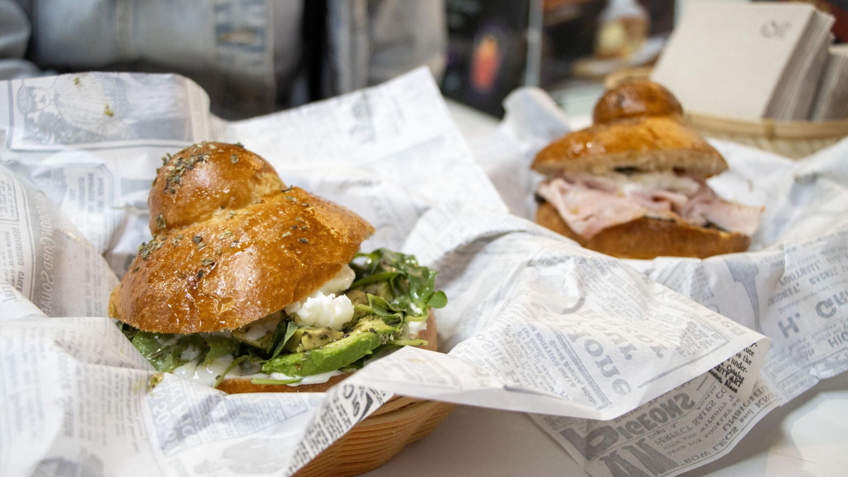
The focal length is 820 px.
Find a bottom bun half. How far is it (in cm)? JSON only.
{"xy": [319, 386], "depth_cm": 32.8}
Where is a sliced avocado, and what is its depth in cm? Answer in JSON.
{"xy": [333, 352], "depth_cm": 32.6}
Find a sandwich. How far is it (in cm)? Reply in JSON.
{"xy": [265, 279], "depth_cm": 32.9}
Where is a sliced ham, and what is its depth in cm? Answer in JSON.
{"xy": [643, 201], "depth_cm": 48.8}
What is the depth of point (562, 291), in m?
0.38
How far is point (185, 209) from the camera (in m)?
0.36
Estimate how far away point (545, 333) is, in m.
0.33
